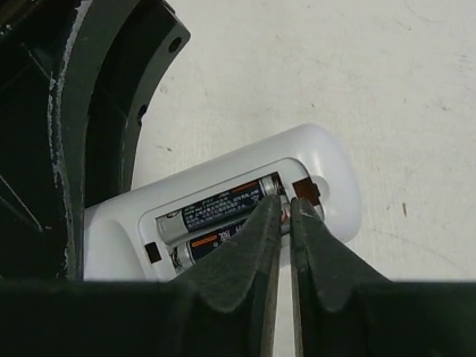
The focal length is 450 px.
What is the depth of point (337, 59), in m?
0.433
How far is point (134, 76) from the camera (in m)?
0.173
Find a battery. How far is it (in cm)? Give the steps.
Location: (220, 207)
Opposite edges: (159, 232), (279, 184)
Apparent size = √((279 − 159)² + (232 − 184)²) = 129 px
True size ≈ 4.3 cm
Depth = focal length × true size / apparent size = 450 × 4.3 / 129 = 15.0 cm
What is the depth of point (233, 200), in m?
0.148
